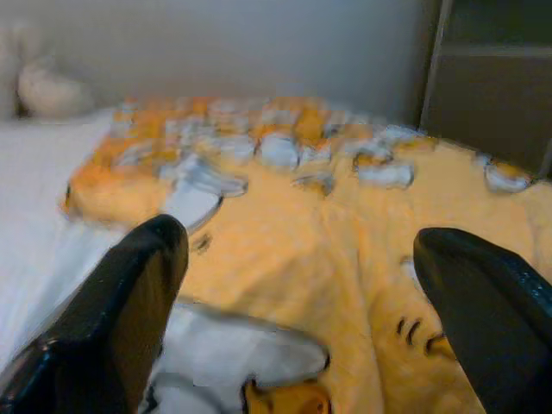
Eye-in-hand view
What depth would a depth sensor at the camera report for the spot at pixel (106, 205)? Report lengths in centimetres. Roughly is fine. Just the number.

56

What depth would a depth sensor at the camera report for the spot at pixel (315, 150)? Report lengths in centimetres. Roughly is fine. Just the number.

82

What depth would a depth sensor at the camera report for the spot at pixel (210, 344)? Report lengths in centimetres. Roughly is fine. Just the number.

34

What depth would a depth sensor at the camera report for the spot at pixel (321, 387)? Report lengths in centimetres. Roughly is fine. Just the number.

37

What depth would a depth sensor at the camera report for the spot at pixel (476, 281)? Report lengths in centimetres. Roughly is fine. Just the number.

8

What depth would a depth sensor at the camera report for the spot at pixel (445, 306)? Report lengths in centimetres. Roughly is fine. Just the number.

9

i need the depth for the spot at pixel (419, 375)
Report lengths in centimetres. Roughly is fine. Just the number.

37

